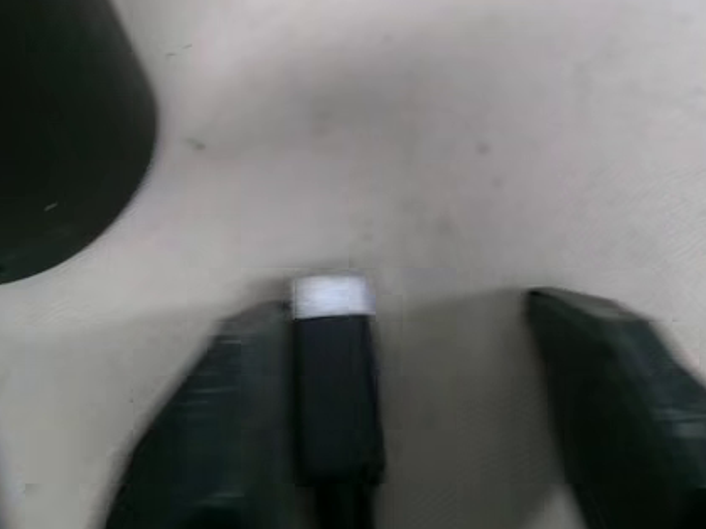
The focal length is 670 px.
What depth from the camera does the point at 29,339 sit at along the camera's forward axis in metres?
0.116

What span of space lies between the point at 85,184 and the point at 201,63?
0.140ft

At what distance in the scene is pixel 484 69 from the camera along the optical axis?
5.24 inches

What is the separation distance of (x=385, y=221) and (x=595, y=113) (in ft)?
0.151

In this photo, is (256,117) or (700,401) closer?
(700,401)

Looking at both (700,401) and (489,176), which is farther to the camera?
(489,176)

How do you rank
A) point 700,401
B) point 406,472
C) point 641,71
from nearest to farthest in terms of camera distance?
1. point 700,401
2. point 406,472
3. point 641,71

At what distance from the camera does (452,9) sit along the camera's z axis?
141 millimetres

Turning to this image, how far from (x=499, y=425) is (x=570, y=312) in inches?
0.82

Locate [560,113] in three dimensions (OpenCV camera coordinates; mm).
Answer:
(40, -29, 127)

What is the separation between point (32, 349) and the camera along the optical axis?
0.115 m

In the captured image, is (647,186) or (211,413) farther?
(647,186)

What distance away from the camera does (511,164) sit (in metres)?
0.124

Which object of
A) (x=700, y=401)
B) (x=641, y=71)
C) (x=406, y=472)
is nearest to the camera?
(x=700, y=401)

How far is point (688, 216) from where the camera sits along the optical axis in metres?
0.117

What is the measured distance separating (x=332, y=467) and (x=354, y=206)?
0.159ft

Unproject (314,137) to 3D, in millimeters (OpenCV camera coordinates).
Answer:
(-8, -25, 129)

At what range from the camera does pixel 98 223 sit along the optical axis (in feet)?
0.393

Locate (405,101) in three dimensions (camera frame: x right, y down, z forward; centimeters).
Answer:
(1.0, -3.2, 13.2)

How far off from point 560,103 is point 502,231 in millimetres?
30

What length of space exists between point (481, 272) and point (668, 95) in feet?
0.172

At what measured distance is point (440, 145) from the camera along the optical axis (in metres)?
0.127

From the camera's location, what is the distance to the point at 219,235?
0.397 ft
